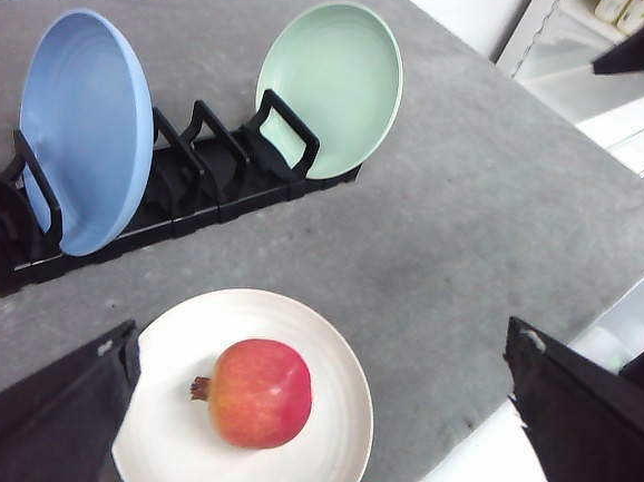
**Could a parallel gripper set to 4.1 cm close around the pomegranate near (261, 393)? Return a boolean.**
False

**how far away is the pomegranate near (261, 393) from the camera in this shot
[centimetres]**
Around 36.3 cm

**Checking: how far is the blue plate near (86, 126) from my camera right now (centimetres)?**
Around 46.4 cm

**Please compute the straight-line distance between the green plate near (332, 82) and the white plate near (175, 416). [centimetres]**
Around 40.1 cm

